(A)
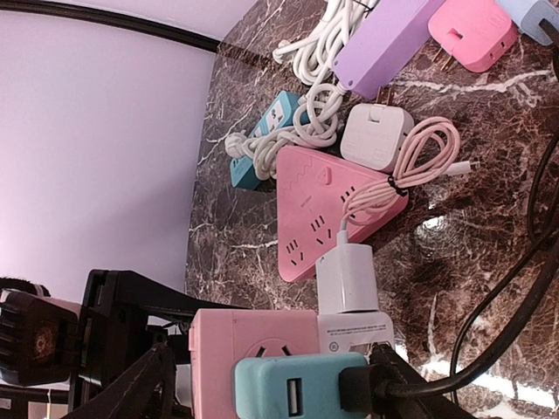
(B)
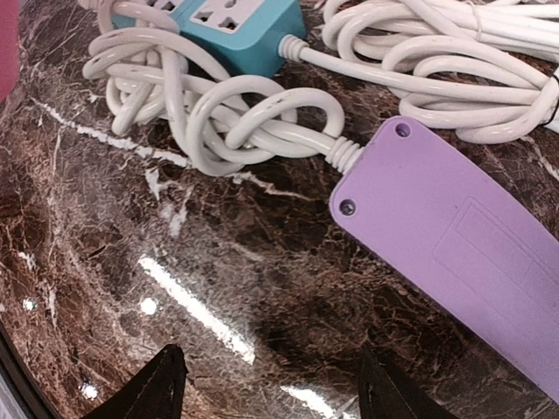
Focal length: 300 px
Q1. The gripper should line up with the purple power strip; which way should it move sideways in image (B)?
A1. right

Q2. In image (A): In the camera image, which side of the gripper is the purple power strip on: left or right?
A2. right

